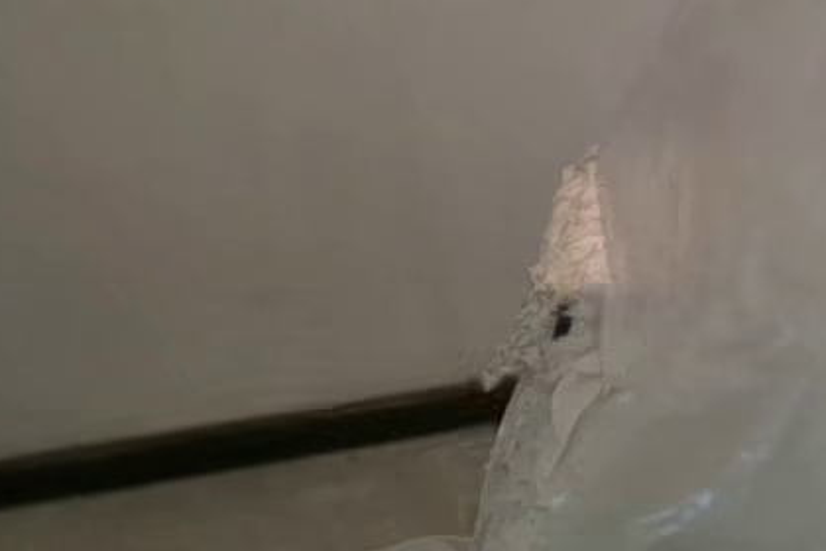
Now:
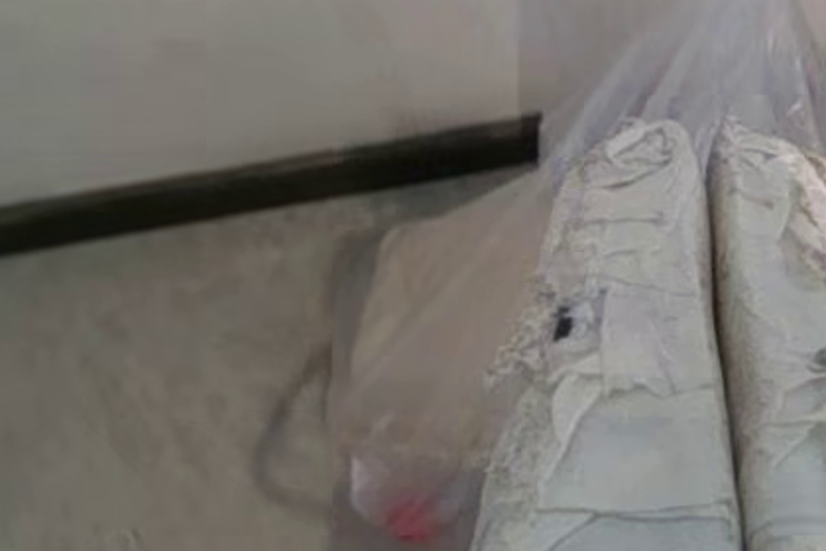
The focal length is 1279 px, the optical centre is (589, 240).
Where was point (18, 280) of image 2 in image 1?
[106, 515]
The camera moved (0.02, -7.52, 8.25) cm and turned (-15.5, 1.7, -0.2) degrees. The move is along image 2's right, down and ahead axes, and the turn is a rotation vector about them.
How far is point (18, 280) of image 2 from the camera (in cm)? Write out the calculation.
Same point in image 1: (106, 515)
Lens distortion: small
Corrected for the turn = (106, 515) rotated by (15.5, -1.7, 0.2) degrees = (72, 164)
Disparity in y = 164 - 280 = -116 px
Pixels from centre = 164 - 240 = -76 px
Depth = (focal length · move down - pixels from centre · move ahead) / disparity = (1279 · (-7.52) - (-76) · 8.25) / (-116) = (-9618.08 - (-627)) / (-116) = -8991.08 / (-116) = 77.5 cm
